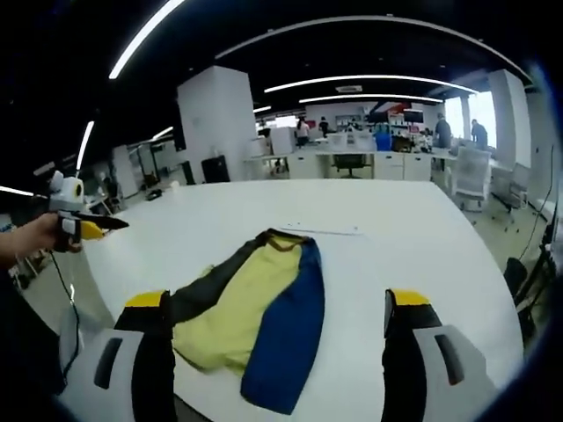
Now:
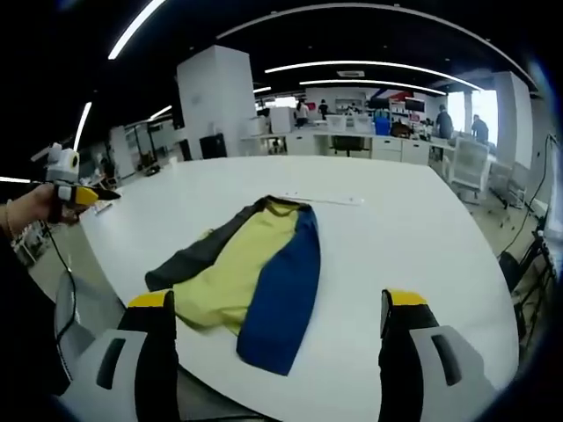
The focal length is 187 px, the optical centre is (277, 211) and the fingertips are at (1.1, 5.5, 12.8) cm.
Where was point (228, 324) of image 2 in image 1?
[231, 367]
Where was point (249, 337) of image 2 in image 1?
[253, 378]
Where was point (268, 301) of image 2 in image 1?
[272, 342]
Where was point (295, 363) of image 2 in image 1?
[299, 402]
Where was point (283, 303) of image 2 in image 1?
[287, 346]
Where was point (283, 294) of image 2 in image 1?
[287, 336]
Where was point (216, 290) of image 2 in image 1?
[219, 333]
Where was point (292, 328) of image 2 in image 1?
[296, 370]
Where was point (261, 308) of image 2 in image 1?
[265, 349]
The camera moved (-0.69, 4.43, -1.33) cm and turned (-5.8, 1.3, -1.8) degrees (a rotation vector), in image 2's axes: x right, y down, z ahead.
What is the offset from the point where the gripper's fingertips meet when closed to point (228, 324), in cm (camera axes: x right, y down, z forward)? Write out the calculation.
Match in image 1: (231, 367)
Lens distortion: too large to triangulate
Estimated depth: about 25.3 cm
Right of the camera: about -8.0 cm
Down from the camera: about 18.3 cm
From the fingertips = (right, down, depth) - fingertips = (-8.0, 18.3, 25.3) - (1.1, 5.5, 12.8) = (-9.1, 12.8, 12.5) cm
Between the fingers? no
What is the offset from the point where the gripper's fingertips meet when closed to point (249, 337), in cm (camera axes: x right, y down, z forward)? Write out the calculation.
Match in image 1: (253, 378)
Lens distortion: too large to triangulate
Estimated depth: about 22.1 cm
Right of the camera: about -4.1 cm
Down from the camera: about 18.0 cm
From the fingertips = (right, down, depth) - fingertips = (-4.1, 18.0, 22.1) - (1.1, 5.5, 12.8) = (-5.2, 12.5, 9.3) cm
Between the fingers? no
